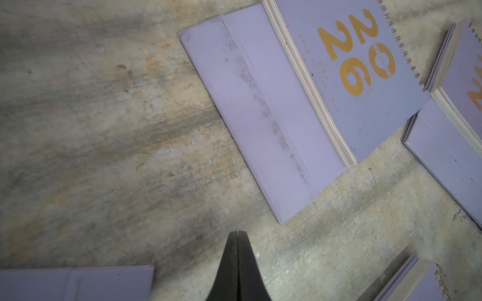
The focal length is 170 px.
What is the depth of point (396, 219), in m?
0.161
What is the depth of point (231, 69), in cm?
12.6
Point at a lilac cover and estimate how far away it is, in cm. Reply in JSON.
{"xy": [231, 45], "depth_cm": 12.9}
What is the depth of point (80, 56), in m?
0.105
